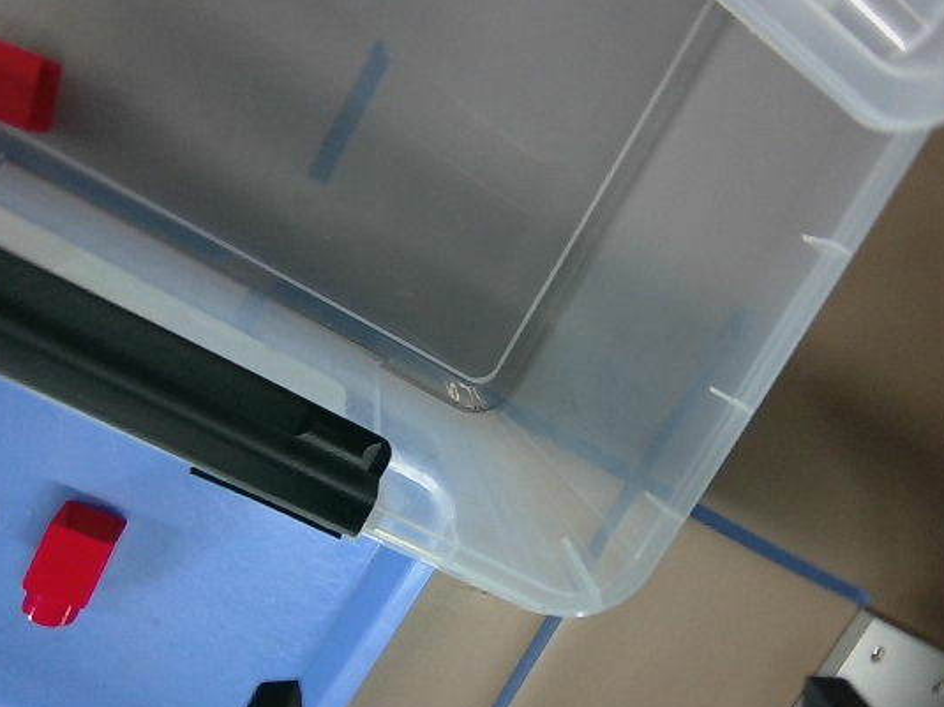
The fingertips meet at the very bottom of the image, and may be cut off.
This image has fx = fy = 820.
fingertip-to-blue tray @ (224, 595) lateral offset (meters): left 0.159
